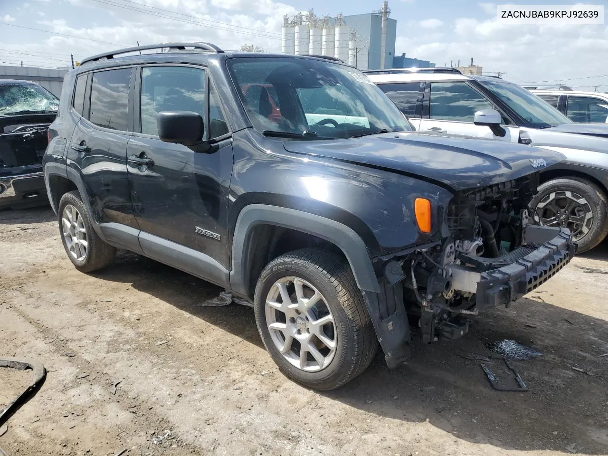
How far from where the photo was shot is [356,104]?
3848 millimetres

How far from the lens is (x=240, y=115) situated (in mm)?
3225

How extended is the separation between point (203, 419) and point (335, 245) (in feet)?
3.92

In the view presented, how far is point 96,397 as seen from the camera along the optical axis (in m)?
2.95

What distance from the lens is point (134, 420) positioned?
2.74 meters

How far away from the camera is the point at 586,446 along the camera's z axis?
2.52 meters

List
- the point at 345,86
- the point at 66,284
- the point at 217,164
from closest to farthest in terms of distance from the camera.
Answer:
the point at 217,164, the point at 345,86, the point at 66,284

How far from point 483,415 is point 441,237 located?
3.43 feet

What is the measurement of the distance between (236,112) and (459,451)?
2.33 meters

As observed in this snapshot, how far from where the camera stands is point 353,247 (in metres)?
2.53

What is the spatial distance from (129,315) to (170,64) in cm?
201

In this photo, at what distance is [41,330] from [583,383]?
3.79 meters

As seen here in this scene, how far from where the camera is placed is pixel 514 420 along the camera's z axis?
8.95 ft

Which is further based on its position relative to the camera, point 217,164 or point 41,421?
point 217,164

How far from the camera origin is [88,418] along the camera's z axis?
9.04ft

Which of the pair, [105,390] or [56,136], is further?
[56,136]

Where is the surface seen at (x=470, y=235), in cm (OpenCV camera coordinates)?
(94, 4, 286)

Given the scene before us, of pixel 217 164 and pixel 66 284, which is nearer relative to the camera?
pixel 217 164

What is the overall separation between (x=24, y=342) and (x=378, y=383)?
2540mm

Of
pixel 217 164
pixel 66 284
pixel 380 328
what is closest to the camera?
pixel 380 328

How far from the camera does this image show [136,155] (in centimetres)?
381

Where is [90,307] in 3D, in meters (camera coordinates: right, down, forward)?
(-1.81, 0.67, 4.26)

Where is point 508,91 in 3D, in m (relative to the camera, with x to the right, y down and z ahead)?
(2.66, -1.77, 6.52)
